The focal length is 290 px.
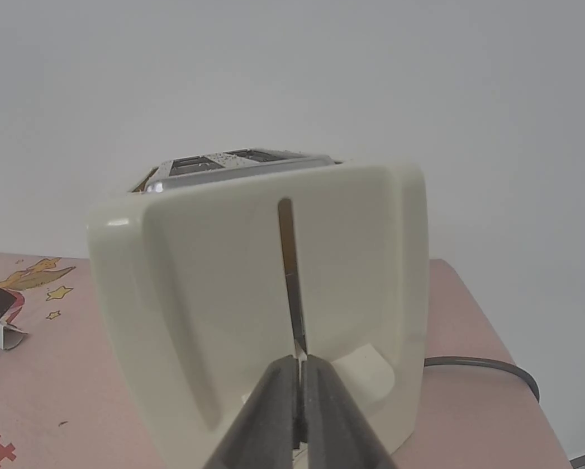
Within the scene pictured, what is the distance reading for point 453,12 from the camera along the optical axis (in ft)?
0.794

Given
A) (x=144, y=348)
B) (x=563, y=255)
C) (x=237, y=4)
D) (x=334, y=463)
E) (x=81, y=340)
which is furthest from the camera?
(x=563, y=255)

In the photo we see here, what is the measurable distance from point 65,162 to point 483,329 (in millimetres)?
616

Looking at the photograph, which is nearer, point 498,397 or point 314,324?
point 314,324

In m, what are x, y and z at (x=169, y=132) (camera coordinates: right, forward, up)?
(-0.163, 0.352, 0.132)

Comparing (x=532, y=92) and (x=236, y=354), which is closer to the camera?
(x=236, y=354)

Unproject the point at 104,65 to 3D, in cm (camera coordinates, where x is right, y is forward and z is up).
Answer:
(-27.5, 33.6, 23.9)

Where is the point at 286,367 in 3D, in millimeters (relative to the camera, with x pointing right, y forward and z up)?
(-2, 86, -41)

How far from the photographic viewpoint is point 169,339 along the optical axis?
7.6 cm

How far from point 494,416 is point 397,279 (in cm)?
14.3

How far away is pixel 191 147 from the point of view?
35.3cm

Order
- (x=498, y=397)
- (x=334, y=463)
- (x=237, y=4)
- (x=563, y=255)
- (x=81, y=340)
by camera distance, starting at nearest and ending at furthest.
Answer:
(x=334, y=463)
(x=498, y=397)
(x=81, y=340)
(x=237, y=4)
(x=563, y=255)

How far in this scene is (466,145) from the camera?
0.970ft

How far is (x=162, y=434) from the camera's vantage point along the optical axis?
82mm

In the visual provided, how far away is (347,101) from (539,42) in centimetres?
25.9

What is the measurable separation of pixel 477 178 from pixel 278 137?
9.67 inches

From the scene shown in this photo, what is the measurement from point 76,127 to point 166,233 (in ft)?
1.534

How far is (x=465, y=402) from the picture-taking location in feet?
0.533

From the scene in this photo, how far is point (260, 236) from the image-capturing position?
0.269ft

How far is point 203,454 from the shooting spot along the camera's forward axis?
0.284ft

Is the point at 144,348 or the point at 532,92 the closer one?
the point at 144,348

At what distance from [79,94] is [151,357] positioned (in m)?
0.475

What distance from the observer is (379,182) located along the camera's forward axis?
92mm
